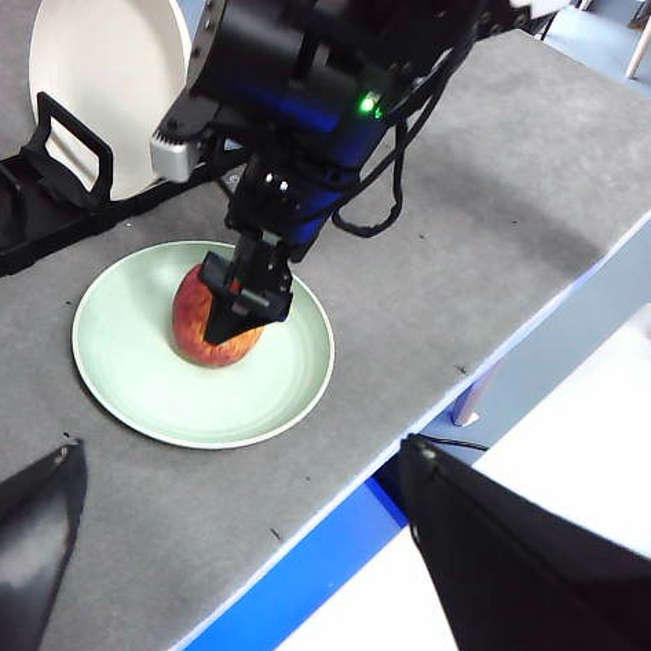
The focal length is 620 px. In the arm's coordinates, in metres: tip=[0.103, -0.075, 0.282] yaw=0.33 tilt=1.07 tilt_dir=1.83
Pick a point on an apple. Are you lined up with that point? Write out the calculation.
Apple: at (193, 315)
Where the gripper would land if lowered vertically: below the picture
Error right in the picture ≈ -0.010 m
Error up in the picture ≈ 0.230 m
Picture right, in the arm's axes = (cos(yaw), sin(yaw)) = (cos(0.33), sin(0.33)) = (0.946, 0.324)
Picture up, in the arm's axes = (-sin(yaw), cos(yaw)) = (-0.324, 0.946)
Move = error right × picture right + error up × picture up = -0.010 × (0.946, 0.324) + 0.230 × (-0.324, 0.946) = (-0.084, 0.214) m
Target = tip + move = (0.103, -0.075) + (-0.084, 0.214) = (0.019, 0.139) m
Distance to move = √((-0.084)² + 0.214²) = 0.230 m
Lined up (within 0.02 m)? 0.230 ≥ 0.02, so no
